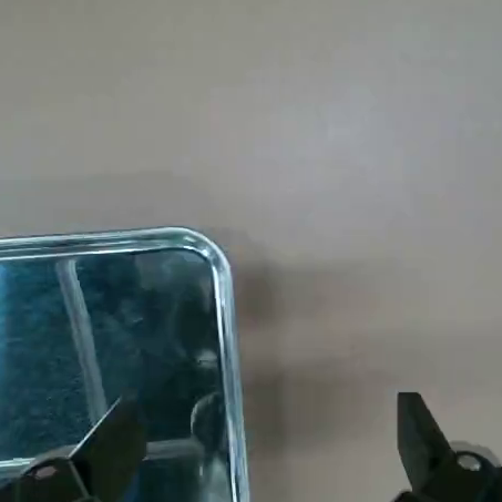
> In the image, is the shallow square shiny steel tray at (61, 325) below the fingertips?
No.
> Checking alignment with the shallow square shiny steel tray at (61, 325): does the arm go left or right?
Should be left.
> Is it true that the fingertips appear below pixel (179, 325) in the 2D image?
Yes.
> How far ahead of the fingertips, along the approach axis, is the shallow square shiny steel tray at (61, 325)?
2.8 in or so.
